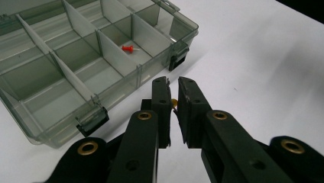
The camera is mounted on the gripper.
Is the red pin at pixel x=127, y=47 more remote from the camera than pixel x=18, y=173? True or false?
true

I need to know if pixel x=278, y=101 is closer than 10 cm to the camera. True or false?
false

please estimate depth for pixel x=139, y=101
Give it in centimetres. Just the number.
18.3

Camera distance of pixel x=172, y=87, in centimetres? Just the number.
19.9

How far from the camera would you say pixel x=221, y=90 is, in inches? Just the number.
8.2

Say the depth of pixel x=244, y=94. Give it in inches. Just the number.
8.3

